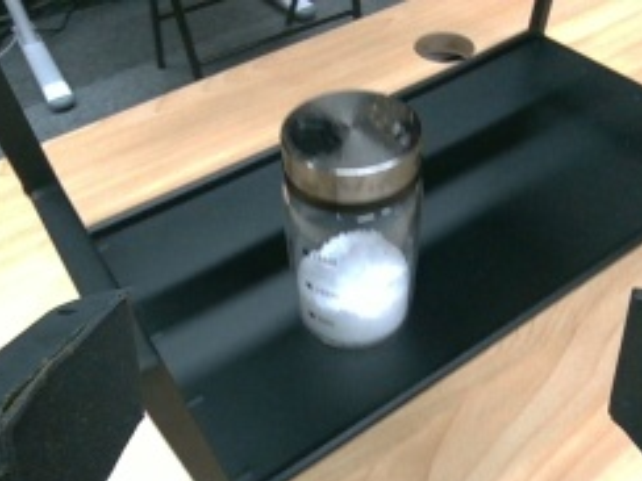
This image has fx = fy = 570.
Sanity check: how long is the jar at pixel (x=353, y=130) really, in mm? 115 mm
